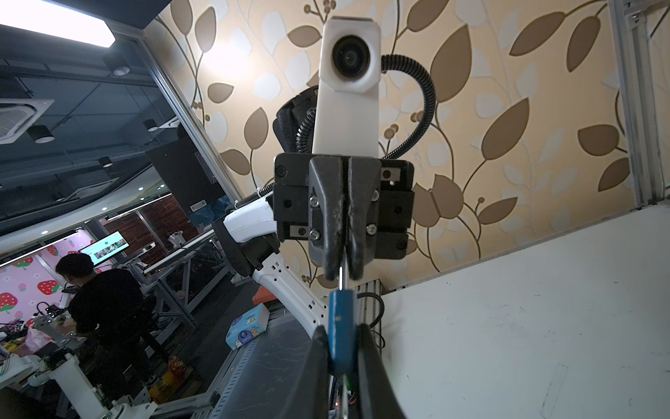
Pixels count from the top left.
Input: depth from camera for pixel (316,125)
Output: about 16.5 cm
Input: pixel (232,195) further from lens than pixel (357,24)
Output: yes
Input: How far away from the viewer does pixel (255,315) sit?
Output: about 86.2 cm
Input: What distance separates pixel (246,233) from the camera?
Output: about 40.7 cm
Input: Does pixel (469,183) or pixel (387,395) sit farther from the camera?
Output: pixel (469,183)
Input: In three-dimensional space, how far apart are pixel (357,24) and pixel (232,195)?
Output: about 72.9 cm
